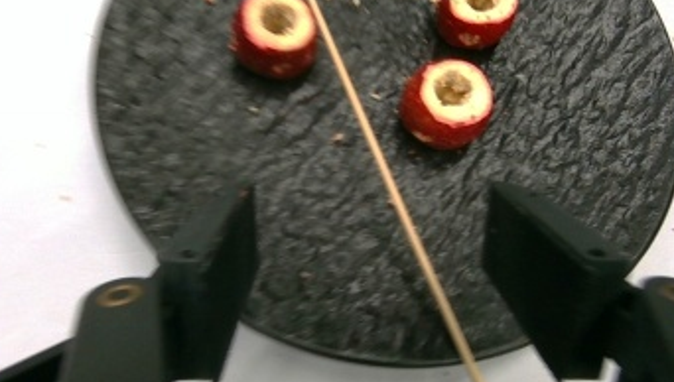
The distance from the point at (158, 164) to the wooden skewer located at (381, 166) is seven centimetres.
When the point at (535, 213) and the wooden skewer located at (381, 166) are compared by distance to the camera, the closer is the point at (535, 213).
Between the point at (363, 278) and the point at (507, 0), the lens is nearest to the point at (363, 278).
